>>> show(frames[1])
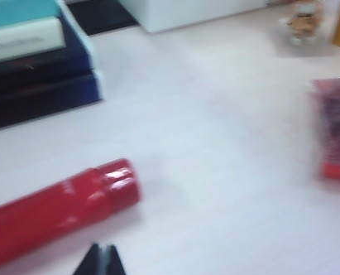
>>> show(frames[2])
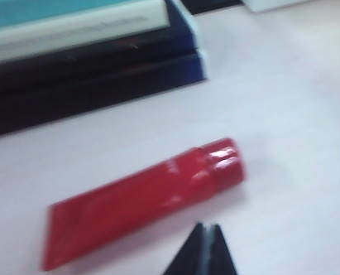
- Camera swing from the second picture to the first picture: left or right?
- Right
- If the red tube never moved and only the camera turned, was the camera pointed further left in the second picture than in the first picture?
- Yes
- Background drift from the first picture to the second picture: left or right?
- Right
